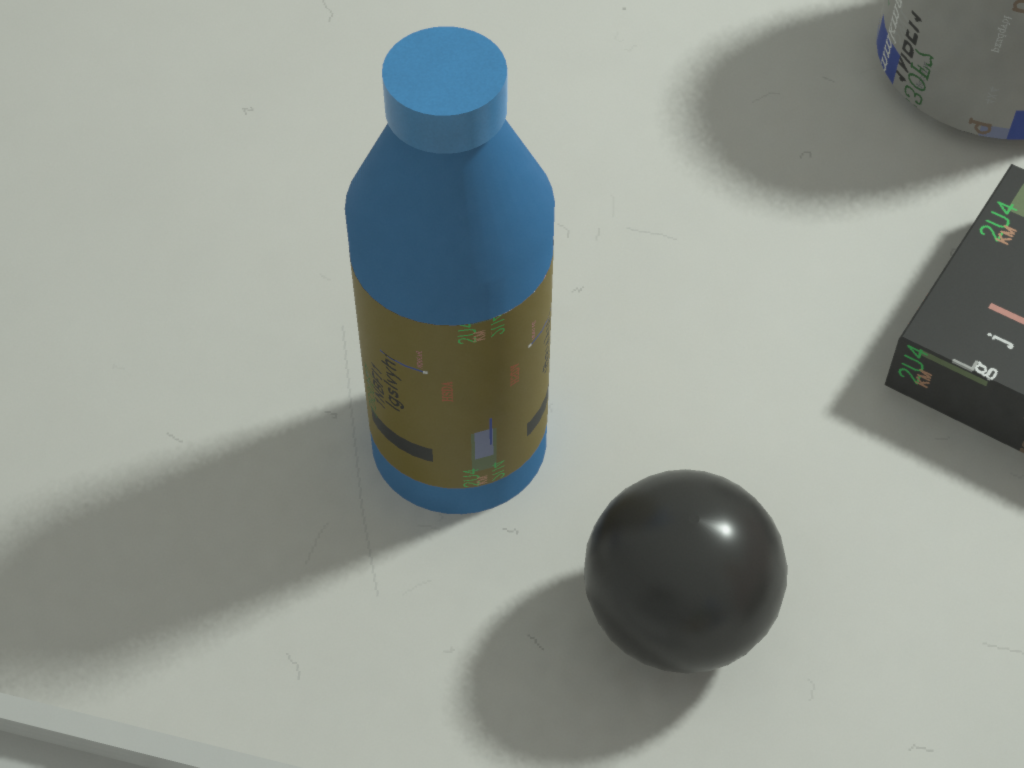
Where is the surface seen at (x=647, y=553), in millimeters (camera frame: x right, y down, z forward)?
(36, 45, 461)

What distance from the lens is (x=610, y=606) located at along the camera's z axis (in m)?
0.469

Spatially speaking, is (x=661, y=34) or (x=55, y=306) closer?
(x=55, y=306)

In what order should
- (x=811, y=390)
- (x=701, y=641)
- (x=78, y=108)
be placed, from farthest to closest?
1. (x=78, y=108)
2. (x=811, y=390)
3. (x=701, y=641)

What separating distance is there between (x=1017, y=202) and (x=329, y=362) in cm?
23.1

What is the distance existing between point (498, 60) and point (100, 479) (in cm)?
20.3

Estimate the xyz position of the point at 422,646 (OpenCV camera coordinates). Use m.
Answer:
(-0.026, 0.076, 0.503)

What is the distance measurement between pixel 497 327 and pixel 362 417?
10.6cm

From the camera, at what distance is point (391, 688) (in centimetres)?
49.5

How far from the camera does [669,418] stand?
1.802ft

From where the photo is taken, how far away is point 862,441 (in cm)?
54.4

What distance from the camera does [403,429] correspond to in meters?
0.498

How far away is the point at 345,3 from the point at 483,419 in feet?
0.777

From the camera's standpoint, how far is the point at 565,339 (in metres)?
0.567

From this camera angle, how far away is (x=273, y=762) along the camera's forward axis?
46.8cm

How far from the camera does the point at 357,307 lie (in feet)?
1.555

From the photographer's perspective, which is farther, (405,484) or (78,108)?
(78,108)
